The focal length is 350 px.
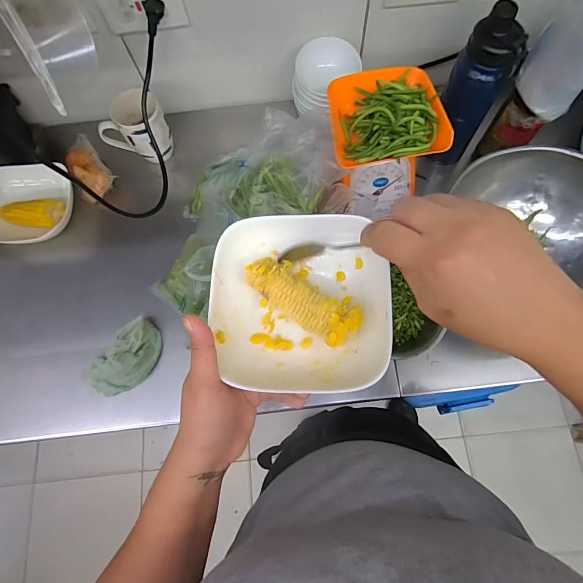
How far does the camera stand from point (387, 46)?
2.094 ft

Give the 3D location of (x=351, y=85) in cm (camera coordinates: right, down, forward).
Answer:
(8.7, -29.4, 50.8)

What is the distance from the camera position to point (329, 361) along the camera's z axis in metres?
0.30

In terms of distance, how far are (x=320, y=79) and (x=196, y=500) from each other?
63.4 centimetres

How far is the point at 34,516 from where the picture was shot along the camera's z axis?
1.30m

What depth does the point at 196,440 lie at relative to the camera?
0.26 metres

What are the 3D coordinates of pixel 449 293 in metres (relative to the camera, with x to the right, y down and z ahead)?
(0.087, 0.002, 0.190)

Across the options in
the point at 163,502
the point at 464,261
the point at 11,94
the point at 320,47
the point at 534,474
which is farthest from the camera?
the point at 534,474

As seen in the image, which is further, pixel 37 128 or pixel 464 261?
pixel 37 128

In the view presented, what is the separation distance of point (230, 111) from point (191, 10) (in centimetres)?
21.1

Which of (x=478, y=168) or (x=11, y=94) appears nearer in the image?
(x=478, y=168)

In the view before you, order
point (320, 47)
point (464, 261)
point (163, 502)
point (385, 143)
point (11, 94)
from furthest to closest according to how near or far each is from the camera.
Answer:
point (11, 94), point (320, 47), point (385, 143), point (163, 502), point (464, 261)

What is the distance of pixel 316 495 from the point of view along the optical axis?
11.27 inches

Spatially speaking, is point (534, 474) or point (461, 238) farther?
point (534, 474)

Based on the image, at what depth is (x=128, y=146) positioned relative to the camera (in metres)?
0.65

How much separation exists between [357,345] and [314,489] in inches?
5.14

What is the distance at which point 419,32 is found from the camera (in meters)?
0.61

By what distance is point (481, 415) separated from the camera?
1248 mm

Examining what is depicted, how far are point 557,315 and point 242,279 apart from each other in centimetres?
23.6

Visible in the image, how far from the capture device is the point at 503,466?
47.69 inches

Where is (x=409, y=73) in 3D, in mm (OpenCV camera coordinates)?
(172, -314, 511)

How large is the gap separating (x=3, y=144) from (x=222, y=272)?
60.0 cm

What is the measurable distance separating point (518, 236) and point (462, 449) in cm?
134.2
